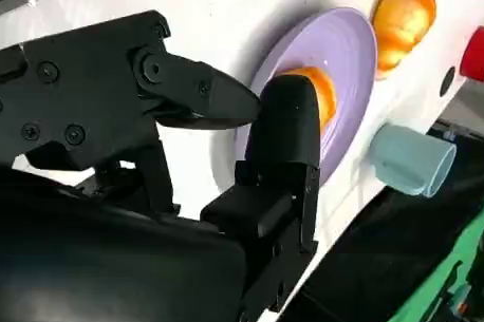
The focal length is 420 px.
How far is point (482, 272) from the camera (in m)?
4.072
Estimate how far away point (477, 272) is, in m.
4.097
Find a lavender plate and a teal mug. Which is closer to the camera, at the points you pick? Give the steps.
Lavender plate: pixel (341, 69), depth: about 40.2 cm
Teal mug: pixel (410, 162), depth: about 54.0 cm
Depths: 40.2 < 54.0
Closer to the camera: lavender plate
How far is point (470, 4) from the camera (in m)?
0.647
